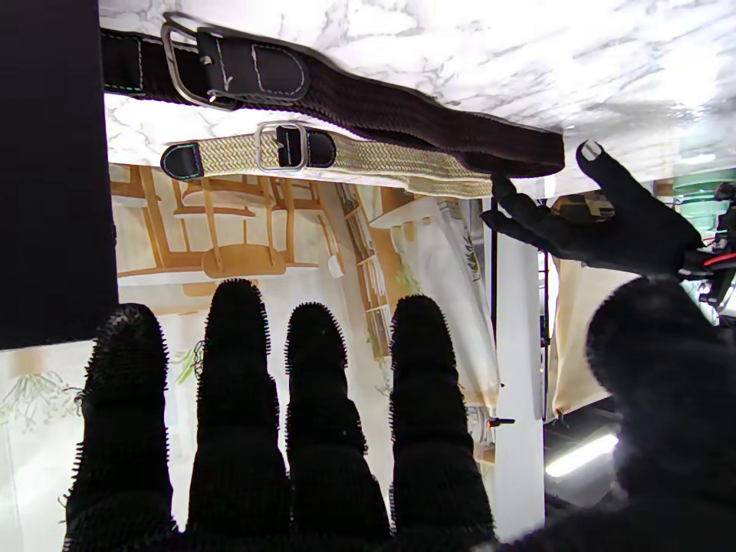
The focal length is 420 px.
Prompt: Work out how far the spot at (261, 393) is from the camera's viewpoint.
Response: about 4.0 inches

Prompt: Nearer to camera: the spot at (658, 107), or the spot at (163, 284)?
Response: the spot at (658, 107)

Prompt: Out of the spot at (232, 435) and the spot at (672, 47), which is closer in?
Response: the spot at (232, 435)

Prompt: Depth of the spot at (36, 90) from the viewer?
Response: about 4.7 inches

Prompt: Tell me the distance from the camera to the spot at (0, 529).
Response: about 16.7 inches

